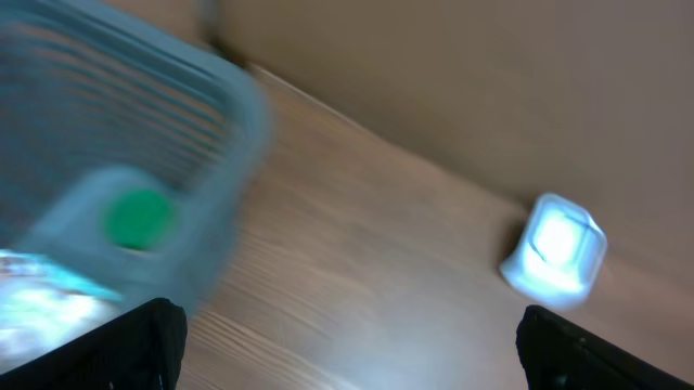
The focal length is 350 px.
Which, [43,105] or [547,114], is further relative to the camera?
[547,114]

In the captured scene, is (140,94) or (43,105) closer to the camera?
(140,94)

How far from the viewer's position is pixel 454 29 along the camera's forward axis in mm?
441

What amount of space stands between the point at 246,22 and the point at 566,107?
1.715 feet

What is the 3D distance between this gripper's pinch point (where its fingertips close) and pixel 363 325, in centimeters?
41.0

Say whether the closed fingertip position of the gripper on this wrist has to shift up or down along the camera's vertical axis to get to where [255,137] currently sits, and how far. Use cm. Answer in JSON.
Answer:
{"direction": "up", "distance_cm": 7.6}

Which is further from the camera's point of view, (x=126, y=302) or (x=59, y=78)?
(x=59, y=78)

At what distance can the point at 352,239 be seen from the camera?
53.4 cm

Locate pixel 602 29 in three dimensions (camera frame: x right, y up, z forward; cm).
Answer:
(26.6, 17.5, 36.5)

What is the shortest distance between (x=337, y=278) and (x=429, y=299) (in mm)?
137

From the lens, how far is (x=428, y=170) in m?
0.62

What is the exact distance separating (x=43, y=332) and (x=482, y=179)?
62.7 centimetres

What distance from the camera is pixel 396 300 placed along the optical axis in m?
0.50

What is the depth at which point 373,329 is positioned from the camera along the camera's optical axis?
1.569ft

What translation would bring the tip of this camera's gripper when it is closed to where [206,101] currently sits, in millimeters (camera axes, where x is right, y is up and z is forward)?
(-117, 113, 197)

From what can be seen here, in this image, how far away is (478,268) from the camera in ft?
1.79

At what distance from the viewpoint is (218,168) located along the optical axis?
0.774ft

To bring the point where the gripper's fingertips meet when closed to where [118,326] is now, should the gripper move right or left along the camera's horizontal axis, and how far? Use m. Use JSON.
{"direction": "left", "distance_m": 0.048}

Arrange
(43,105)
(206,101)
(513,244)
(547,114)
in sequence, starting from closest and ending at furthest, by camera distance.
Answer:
(206,101), (43,105), (547,114), (513,244)

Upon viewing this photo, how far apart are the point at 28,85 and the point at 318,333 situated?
42.1 centimetres

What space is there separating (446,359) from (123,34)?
0.51m

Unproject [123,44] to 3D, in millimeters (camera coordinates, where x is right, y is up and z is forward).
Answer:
(-183, 123, 283)

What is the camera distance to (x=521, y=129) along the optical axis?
0.51m

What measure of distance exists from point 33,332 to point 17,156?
0.613ft

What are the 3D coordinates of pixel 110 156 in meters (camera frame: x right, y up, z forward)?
(-0.320, 0.053, 0.469)

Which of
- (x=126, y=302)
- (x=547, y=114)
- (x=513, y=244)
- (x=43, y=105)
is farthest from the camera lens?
(x=513, y=244)

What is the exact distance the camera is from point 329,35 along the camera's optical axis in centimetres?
54.6
